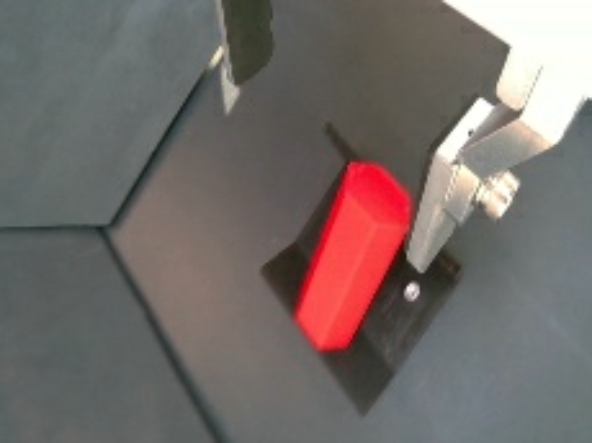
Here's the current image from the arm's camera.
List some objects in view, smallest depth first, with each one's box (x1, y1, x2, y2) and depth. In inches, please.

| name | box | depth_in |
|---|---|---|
| red hexagonal block | [296, 162, 412, 350] | 9.5 |
| black plastic plate | [263, 167, 461, 415] | 12.6 |

